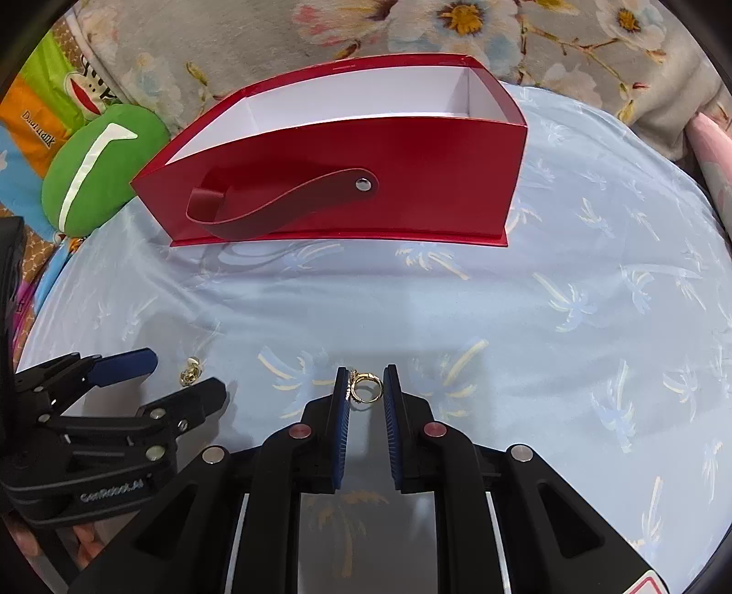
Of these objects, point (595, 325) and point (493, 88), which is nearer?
point (595, 325)

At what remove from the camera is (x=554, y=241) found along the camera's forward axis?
18.2 centimetres

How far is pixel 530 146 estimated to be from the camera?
27.0 cm

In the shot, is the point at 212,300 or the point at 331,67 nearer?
the point at 212,300

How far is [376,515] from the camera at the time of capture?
103mm

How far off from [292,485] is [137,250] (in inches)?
14.40

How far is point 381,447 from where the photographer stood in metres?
0.12

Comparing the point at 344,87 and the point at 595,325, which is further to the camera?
the point at 344,87

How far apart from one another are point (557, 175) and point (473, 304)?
21.9cm

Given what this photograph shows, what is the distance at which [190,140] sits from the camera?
0.24 m

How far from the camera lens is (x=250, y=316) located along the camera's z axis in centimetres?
17.8

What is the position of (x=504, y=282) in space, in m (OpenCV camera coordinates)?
(0.088, -0.016, 0.166)

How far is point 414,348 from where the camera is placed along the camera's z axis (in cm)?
15.0

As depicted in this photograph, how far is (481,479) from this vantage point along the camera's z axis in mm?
54

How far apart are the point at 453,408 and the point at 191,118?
0.69 meters

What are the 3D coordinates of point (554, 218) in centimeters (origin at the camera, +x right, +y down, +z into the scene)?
(16.1, -7.7, 19.8)

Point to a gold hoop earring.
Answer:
[366,388]

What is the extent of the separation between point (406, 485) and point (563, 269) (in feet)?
0.59
